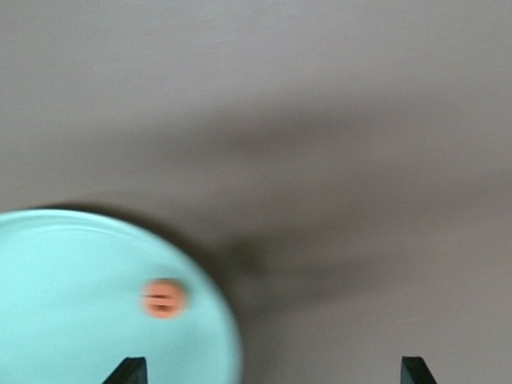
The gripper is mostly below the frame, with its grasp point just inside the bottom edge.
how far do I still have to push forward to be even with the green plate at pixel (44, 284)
3.9 in

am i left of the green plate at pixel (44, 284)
No

